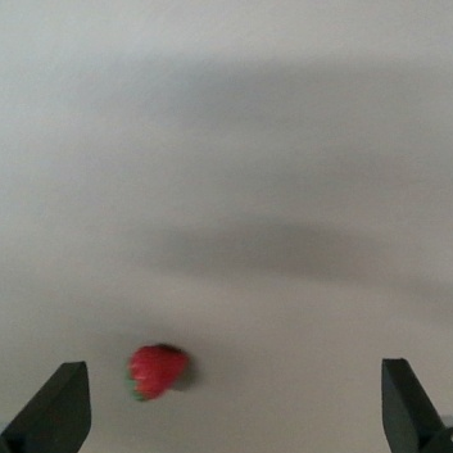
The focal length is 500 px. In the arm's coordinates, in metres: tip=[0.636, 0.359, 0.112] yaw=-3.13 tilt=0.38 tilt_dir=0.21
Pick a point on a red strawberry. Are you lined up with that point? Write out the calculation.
Red strawberry: at (155, 365)
Where the gripper would land: (324, 259)
Gap right in the picture ~ -0.102 m
Gap up in the picture ~ -0.075 m
Picture right, in the arm's axes = (cos(yaw), sin(yaw)) = (cos(-3.13), sin(-3.13)) = (-1.000, -0.012)
Picture up, in the arm's axes = (-sin(yaw), cos(yaw)) = (0.012, -1.000)
Move = gap right * picture right + gap up * picture up = -0.102 * (-1.000, -0.012) + (-0.075) * (0.012, -1.000) = (0.101, 0.076) m
Goal = tip + move = (0.636, 0.359) + (0.101, 0.076) = (0.737, 0.435) m
Length of the move = sqrt(0.101**2 + 0.076**2) = 0.126 m
Lined up (within 0.02 m)? 0.126 >= 0.02, so no
